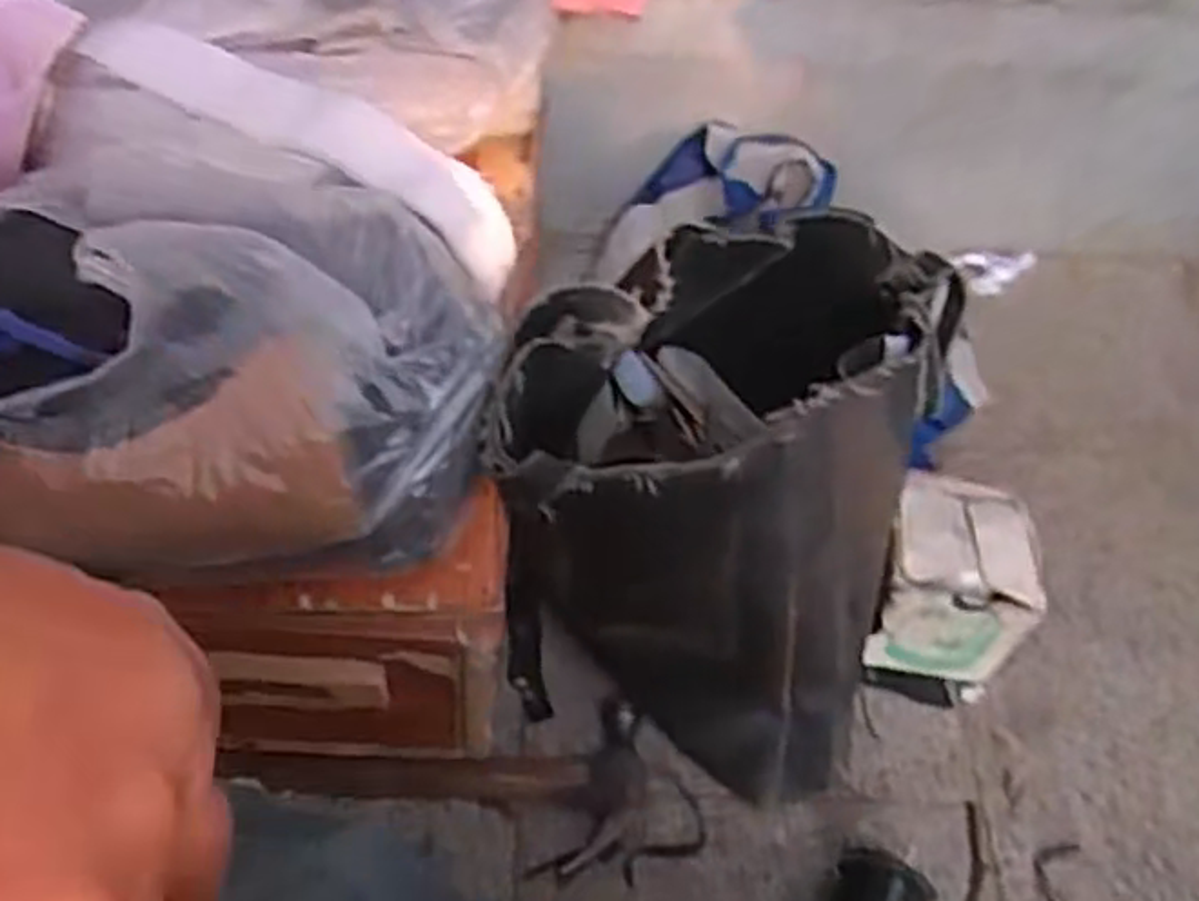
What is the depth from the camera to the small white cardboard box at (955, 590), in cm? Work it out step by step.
Opposite edges: (990, 486), (943, 680)
Physical size parallel to the image plane ≈ 13.6 cm
Size in pixels = √((990 − 943)² + (680 − 486)²) = 200 px
Focal length ≈ 1100 px
Depth = focal length × physical size ÷ size in pixels = 1100 × 13.6 ÷ 200 = 74.8 cm
